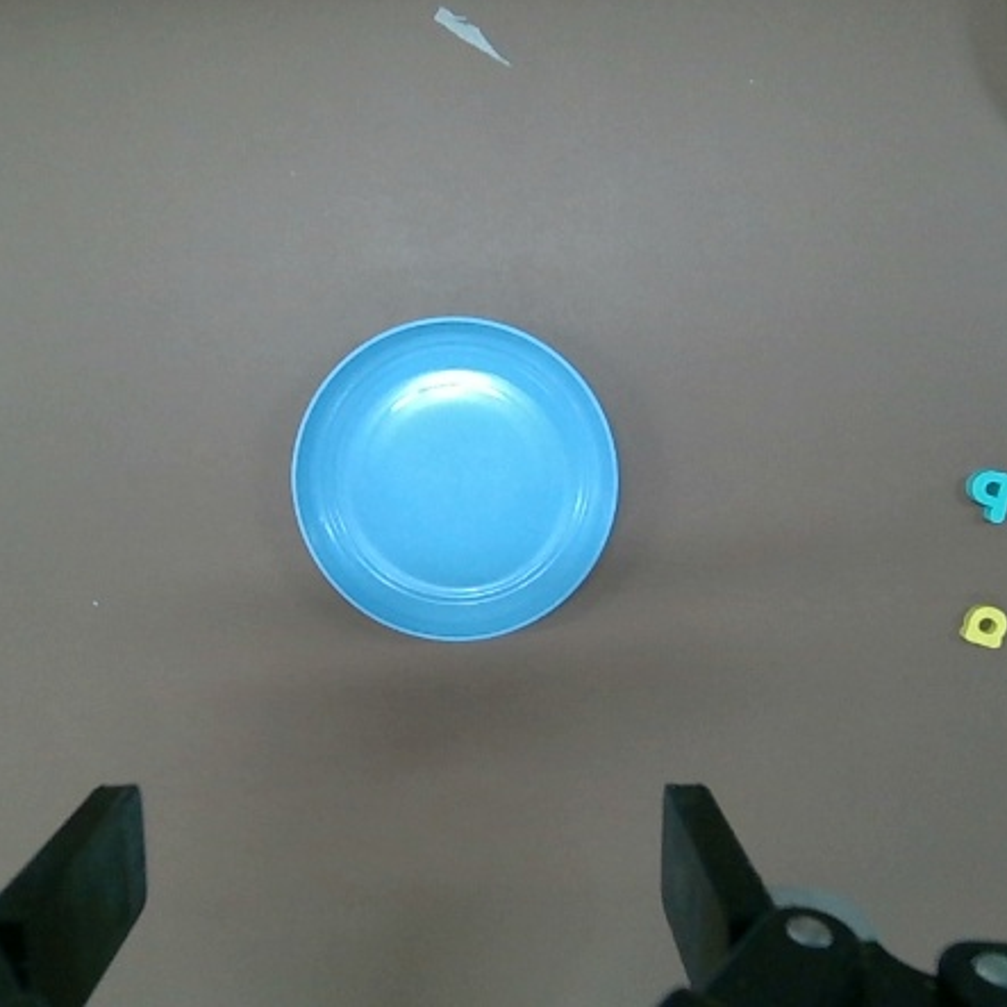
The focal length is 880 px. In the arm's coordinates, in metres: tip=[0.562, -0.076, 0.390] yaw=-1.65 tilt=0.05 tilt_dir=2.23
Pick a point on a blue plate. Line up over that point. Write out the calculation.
Blue plate: at (451, 451)
Going straight down, the gripper lands at: (470, 492)
Offset right in the picture ≈ -0.012 m
Offset up in the picture ≈ 0.026 m
Picture right, in the arm's axes = (cos(yaw), sin(yaw)) = (cos(-1.65), sin(-1.65)) = (-0.079, -0.997)
Picture up, in the arm's axes = (-sin(yaw), cos(yaw)) = (0.997, -0.079)
Move = offset right × picture right + offset up × picture up = -0.012 × (-0.079, -0.997) + 0.026 × (0.997, -0.079) = (0.027, 0.010) m
Goal = tip + move = (0.562, -0.076) + (0.027, 0.010) = (0.589, -0.066) m
Distance to move = √(0.027² + 0.010²) = 0.029 m
Lined up before moving (within 0.02 m)? 0.029 ≥ 0.02, so no
